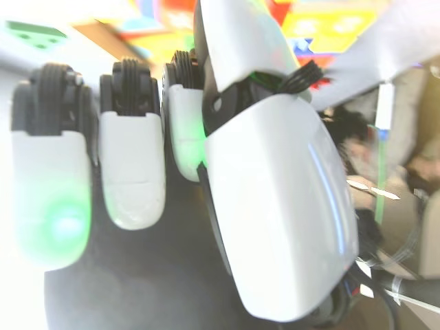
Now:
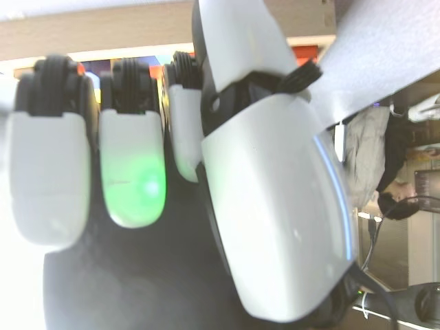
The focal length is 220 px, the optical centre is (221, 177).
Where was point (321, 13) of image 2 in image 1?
out of view
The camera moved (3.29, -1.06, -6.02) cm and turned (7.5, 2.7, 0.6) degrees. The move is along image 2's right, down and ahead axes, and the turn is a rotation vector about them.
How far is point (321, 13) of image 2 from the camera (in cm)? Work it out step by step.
Same point in image 1: out of view, so can't triangulate
Estimated depth ≈ 13.1 cm
